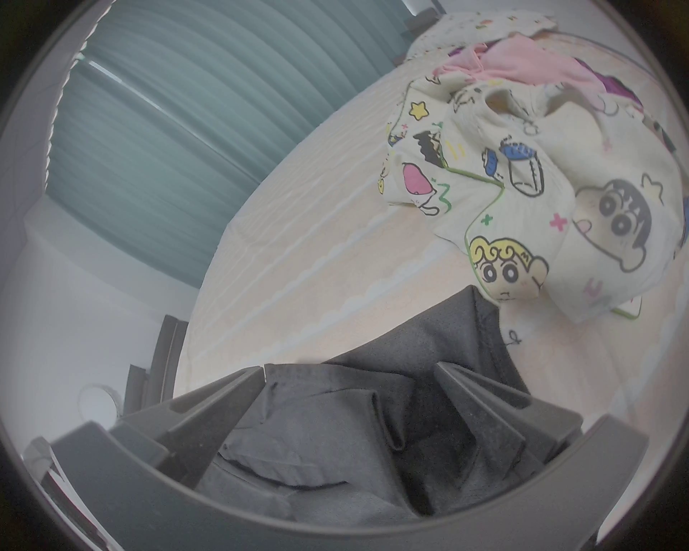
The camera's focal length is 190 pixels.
pixel 458,160 or pixel 249,142 farther away: Pixel 249,142.
line length pixel 427,191 to pixel 249,142: 1.492 metres.
pixel 209,248 camera depth: 1.693 metres.
range delta pixel 248,184 minus pixel 476,369: 1.220 metres.
